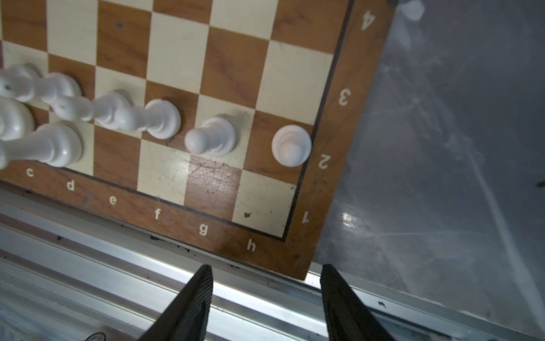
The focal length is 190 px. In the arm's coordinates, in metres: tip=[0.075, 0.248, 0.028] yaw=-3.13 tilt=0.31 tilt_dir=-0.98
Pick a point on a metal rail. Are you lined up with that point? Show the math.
Metal rail: pixel (88, 266)
Where the gripper would land: (266, 266)
Offset right in the image: about -0.131 m
Offset up in the image: about -0.025 m
Image right, in the arm's axes = (cos(yaw), sin(yaw)) = (cos(-3.13), sin(-3.13)) = (-1.000, -0.012)
Image up, in the arm's axes = (-sin(yaw), cos(yaw)) = (0.012, -1.000)
Move = offset right * image right + offset up * image up = -0.131 * (-1.000, -0.012) + (-0.025) * (0.012, -1.000) = (0.131, 0.027) m
New position = tip + move = (0.075, 0.248) + (0.131, 0.027) = (0.206, 0.275) m
Length of the move = sqrt(0.131^2 + 0.027^2) = 0.134 m
Lined up (within 0.02 m)? 0.134 >= 0.02, so no
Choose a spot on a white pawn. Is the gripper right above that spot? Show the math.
White pawn: pixel (291, 145)
Where the gripper would land: (266, 266)
Offset right in the image: about 0.012 m
Offset up in the image: about 0.061 m
Image right, in the arm's axes = (cos(yaw), sin(yaw)) = (cos(-3.13), sin(-3.13)) = (-1.000, -0.012)
Image up, in the arm's axes = (-sin(yaw), cos(yaw)) = (0.012, -1.000)
Move = offset right * image right + offset up * image up = 0.012 * (-1.000, -0.012) + 0.061 * (0.012, -1.000) = (-0.011, -0.061) m
New position = tip + move = (0.075, 0.248) + (-0.011, -0.061) = (0.064, 0.187) m
Length of the move = sqrt((-0.011)^2 + (-0.061)^2) = 0.062 m
Lined up (within 0.02 m)? 0.062 >= 0.02, so no
